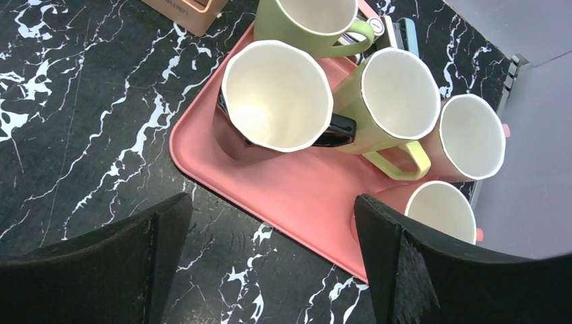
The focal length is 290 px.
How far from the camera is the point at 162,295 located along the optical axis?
0.115 meters

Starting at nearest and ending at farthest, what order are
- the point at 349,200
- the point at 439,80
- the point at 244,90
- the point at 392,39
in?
the point at 244,90, the point at 349,200, the point at 392,39, the point at 439,80

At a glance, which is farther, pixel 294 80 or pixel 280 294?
pixel 280 294

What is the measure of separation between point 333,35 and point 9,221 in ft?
1.012

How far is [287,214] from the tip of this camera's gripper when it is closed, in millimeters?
167

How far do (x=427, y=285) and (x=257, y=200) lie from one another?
0.783 feet

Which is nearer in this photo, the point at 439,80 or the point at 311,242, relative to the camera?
the point at 311,242

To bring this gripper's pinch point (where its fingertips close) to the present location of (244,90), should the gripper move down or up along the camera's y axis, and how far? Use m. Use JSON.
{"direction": "up", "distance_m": 0.083}

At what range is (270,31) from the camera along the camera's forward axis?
0.260 m

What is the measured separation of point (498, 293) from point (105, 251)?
3.57 inches

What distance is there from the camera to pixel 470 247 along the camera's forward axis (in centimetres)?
8.0

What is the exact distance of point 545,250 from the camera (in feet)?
1.129

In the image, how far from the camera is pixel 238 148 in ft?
0.787

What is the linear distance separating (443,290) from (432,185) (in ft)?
0.689

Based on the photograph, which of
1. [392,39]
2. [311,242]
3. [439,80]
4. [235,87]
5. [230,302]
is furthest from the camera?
[439,80]

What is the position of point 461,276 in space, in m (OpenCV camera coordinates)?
(0.037, 0.023, 0.061)

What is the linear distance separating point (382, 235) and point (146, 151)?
0.245m

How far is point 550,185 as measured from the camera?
377 mm

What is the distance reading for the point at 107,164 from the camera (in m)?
0.266

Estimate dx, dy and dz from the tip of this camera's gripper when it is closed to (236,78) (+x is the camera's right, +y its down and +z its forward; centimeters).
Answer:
(-3.0, -8.3, 7.1)

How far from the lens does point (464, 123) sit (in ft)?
0.963

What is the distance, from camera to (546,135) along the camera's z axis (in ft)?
1.370

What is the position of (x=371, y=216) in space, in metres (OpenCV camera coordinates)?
(0.035, 0.021, 0.121)

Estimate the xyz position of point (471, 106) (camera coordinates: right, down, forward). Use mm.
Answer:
(180, -57, 281)

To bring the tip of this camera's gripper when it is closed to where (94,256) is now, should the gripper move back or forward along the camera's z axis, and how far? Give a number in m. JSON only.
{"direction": "back", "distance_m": 0.076}

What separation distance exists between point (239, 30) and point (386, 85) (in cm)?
17.5
